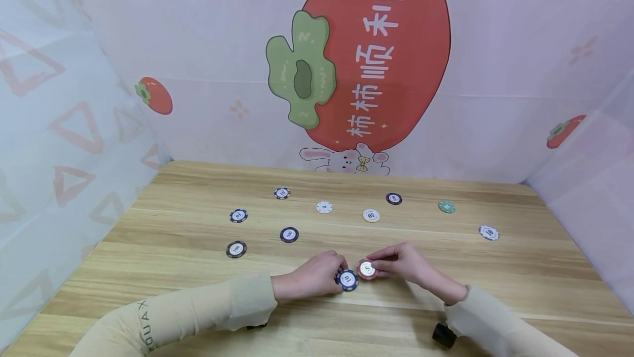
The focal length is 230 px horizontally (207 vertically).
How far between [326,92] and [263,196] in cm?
30.6

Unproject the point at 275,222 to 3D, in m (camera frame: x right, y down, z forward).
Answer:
(-0.105, 0.111, 0.520)

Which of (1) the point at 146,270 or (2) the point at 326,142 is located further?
(2) the point at 326,142

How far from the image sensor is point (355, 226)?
521 mm

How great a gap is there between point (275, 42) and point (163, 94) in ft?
0.929

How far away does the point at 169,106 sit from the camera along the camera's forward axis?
527mm

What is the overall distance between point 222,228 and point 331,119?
359 millimetres

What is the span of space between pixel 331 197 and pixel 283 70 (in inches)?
12.94

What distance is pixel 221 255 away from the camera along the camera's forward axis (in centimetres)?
46.1

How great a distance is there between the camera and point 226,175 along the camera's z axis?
615 mm

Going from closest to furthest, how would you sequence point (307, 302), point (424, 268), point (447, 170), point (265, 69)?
point (424, 268)
point (307, 302)
point (265, 69)
point (447, 170)

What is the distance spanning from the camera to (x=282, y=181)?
61.1 centimetres

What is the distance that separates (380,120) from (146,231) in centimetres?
57.1

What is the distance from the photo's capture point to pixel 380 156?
1.962 ft

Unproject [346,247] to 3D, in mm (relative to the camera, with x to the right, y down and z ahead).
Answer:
(50, 160, 487)

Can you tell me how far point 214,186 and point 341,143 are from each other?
0.342 m

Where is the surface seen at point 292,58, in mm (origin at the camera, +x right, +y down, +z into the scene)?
(-56, -248, 434)

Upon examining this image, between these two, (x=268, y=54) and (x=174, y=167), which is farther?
(x=174, y=167)

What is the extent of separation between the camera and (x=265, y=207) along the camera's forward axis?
55.0 cm

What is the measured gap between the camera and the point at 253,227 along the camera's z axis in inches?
20.14

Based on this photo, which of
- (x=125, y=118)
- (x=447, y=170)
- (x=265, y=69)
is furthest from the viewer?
(x=447, y=170)

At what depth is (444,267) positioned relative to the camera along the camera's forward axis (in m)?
0.465
